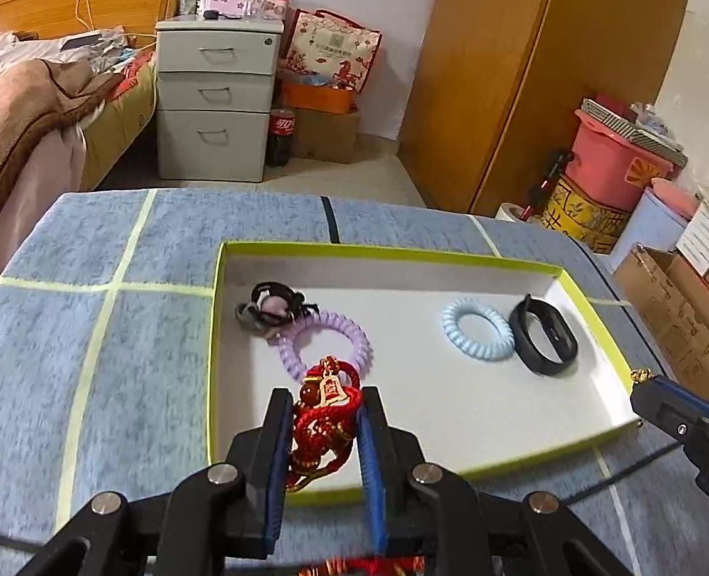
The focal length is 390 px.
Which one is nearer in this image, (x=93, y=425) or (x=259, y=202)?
(x=93, y=425)

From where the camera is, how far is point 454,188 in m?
1.21

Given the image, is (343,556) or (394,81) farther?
(394,81)

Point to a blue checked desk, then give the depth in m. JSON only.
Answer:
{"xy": [33, 370], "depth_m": 0.154}

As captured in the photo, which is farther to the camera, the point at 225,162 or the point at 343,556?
the point at 225,162

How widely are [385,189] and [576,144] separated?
0.78m

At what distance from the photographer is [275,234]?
28.8cm

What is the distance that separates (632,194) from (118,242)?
1.16 meters

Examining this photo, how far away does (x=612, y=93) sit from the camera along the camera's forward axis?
84.4 centimetres

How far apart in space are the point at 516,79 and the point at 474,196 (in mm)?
375

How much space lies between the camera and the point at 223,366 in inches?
7.46

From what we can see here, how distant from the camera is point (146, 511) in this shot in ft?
0.20

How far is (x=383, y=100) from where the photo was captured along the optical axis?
1.61 meters

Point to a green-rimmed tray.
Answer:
(225,270)

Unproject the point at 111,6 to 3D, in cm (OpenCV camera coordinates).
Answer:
(-91.1, -112.1, 97.6)

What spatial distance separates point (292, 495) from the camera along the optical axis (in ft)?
0.43

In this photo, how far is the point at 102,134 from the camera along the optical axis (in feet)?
2.41

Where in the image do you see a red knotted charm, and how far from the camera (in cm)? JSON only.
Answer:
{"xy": [323, 420], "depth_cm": 10.3}

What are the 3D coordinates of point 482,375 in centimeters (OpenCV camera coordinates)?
(8.2, 5.5, 23.2)

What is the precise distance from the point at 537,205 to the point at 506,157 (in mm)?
186
